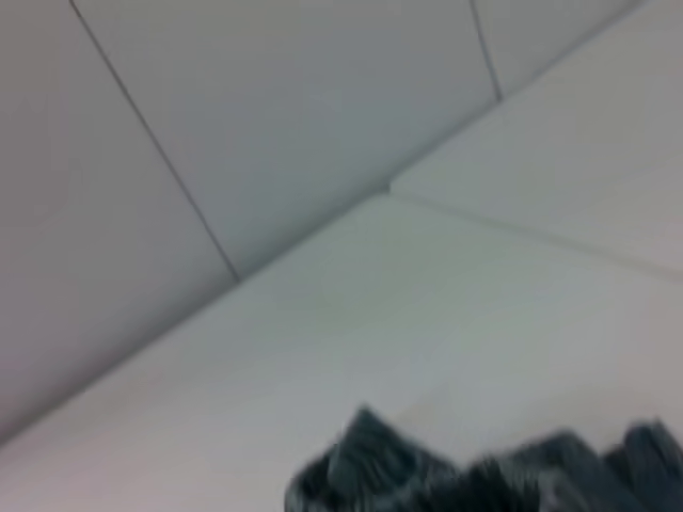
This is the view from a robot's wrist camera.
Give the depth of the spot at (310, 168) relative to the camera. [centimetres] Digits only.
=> 72
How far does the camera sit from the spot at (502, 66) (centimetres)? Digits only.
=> 79
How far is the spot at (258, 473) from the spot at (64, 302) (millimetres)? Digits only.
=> 318
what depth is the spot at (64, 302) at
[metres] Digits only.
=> 0.65
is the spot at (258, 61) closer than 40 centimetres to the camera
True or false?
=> false
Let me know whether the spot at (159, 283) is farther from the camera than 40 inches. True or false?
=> false
